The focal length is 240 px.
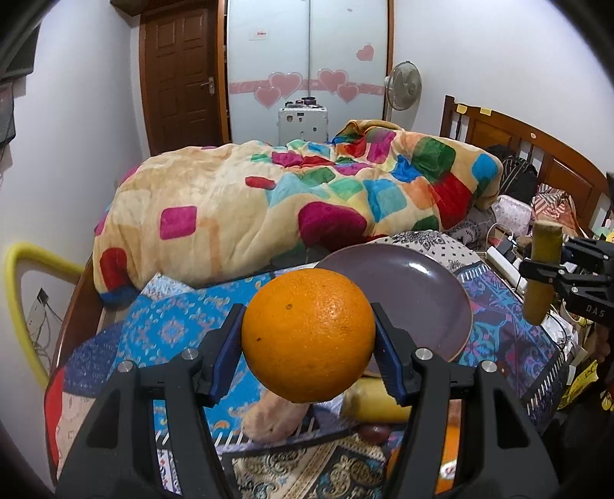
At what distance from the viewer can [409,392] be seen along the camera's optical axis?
0.198 ft

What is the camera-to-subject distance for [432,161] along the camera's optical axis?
0.650m

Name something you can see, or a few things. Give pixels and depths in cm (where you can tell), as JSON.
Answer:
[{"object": "yellow tube", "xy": [11, 291]}, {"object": "purple plate", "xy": [418, 288], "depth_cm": 26.8}, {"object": "small brown fruit", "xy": [374, 432], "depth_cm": 13.6}, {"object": "wooden headboard", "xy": [537, 154]}, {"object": "colourful blanket", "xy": [307, 207], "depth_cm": 45.9}]

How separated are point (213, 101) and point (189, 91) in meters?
0.300

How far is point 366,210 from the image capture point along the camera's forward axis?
53.2cm

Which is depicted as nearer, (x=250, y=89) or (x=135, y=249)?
(x=135, y=249)

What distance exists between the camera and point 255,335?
88 mm

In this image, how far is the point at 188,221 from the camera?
460mm

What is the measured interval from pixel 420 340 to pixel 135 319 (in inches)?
13.31

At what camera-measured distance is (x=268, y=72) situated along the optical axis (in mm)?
1521

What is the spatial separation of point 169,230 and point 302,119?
4.594ft

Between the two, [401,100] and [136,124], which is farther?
[136,124]

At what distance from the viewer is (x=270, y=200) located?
0.534 metres

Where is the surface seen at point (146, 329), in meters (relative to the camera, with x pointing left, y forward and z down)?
(0.196, 0.223, 0.099)

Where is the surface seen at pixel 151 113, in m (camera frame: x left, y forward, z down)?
(1.661, 1.785, -1.421)

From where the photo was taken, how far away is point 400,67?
1275 millimetres

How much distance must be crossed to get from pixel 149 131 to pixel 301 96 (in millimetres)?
1678

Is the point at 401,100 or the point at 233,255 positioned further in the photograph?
the point at 401,100
